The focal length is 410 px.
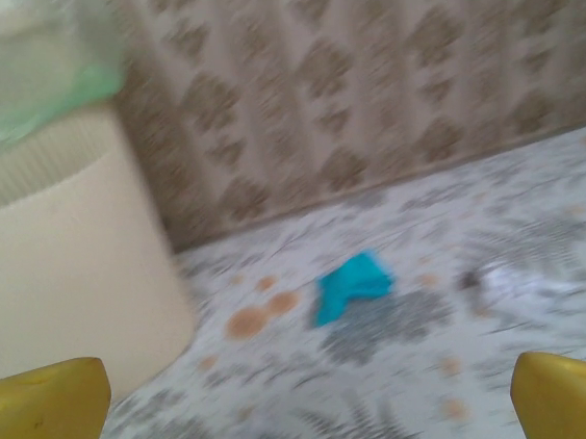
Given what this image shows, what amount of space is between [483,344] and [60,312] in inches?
12.58

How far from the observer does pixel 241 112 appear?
495mm

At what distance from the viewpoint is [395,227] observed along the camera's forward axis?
465 mm

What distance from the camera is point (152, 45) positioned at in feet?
1.446

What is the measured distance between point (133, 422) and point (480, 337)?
0.959 feet

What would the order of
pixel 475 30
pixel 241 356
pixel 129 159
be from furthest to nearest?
pixel 475 30 → pixel 241 356 → pixel 129 159

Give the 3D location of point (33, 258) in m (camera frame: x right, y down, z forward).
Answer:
(-0.168, 0.025, 0.264)

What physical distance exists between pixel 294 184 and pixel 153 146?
18.6 centimetres

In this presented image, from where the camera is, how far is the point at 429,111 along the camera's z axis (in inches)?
21.25

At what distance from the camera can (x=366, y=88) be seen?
509 millimetres

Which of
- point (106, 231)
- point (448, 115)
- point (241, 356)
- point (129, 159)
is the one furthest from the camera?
point (448, 115)

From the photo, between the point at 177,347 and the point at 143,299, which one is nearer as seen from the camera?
the point at 143,299

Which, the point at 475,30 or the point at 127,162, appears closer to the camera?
the point at 127,162

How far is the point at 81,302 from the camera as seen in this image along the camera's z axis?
0.295m

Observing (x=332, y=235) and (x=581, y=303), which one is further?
(x=332, y=235)

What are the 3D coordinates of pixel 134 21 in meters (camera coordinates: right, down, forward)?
(-0.165, -0.207, 0.427)

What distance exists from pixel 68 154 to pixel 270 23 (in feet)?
0.939

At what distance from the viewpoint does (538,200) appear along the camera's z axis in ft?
1.454

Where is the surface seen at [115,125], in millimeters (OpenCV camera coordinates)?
(-126, -67, 291)

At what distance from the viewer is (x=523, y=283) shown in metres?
0.355

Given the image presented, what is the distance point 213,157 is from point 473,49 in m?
0.355

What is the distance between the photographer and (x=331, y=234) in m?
0.482

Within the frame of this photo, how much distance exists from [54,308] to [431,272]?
12.69 inches
